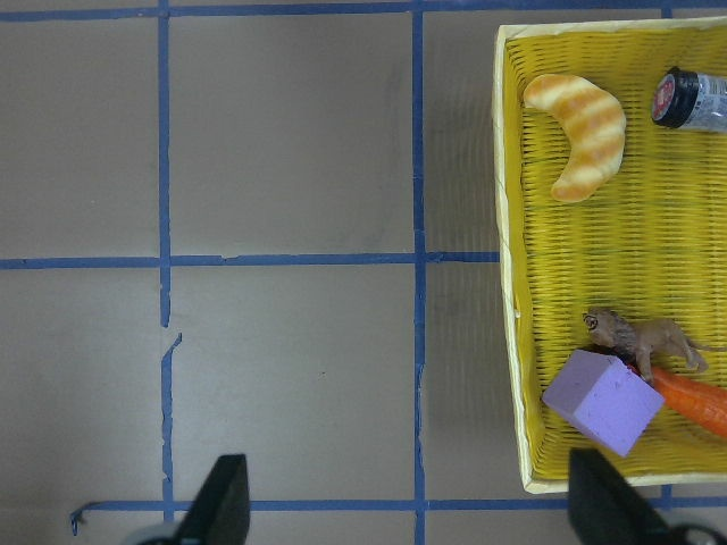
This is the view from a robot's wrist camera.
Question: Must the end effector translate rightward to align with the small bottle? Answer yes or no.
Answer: Yes

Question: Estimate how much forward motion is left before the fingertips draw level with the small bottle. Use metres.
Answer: 0.30 metres

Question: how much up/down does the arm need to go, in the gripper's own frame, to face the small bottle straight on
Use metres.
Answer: 0.17 metres up

